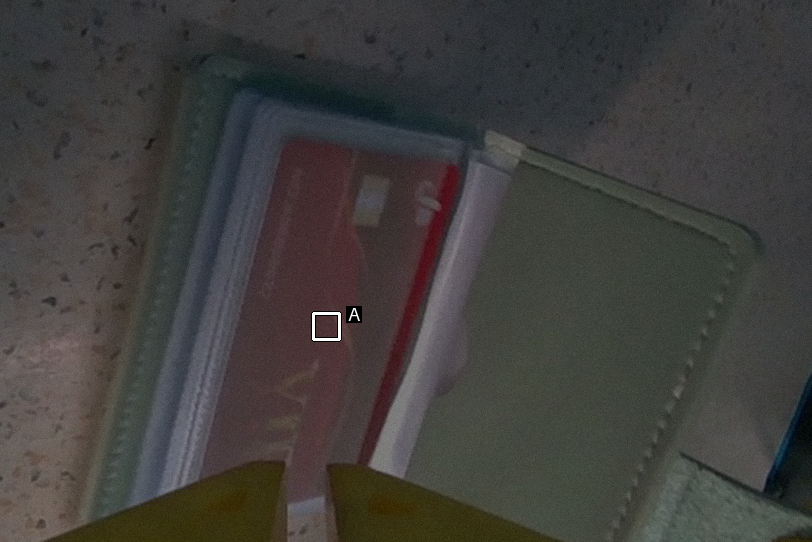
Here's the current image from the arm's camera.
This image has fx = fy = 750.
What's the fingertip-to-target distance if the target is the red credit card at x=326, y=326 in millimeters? roughly 67 millimeters
